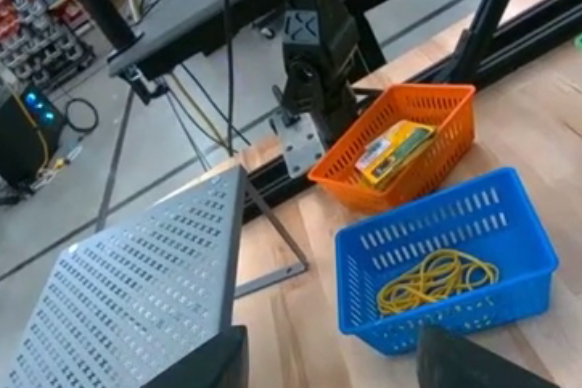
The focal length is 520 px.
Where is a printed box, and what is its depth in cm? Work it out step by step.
Position in the image: (394, 147)
Edge pixels: (364, 176), (421, 124)
Span in pixels = √((421 − 364)² + (176 − 124)²) = 77 px
Physical span ≈ 7.3 cm
Distance from the camera = focal length × physical span ÷ span in pixels = 520 × 7.3 ÷ 77 = 49.3 cm
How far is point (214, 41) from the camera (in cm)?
94.4
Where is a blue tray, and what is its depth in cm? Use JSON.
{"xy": [454, 248], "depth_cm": 44.2}
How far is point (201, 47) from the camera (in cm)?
95.1
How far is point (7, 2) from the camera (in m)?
5.130
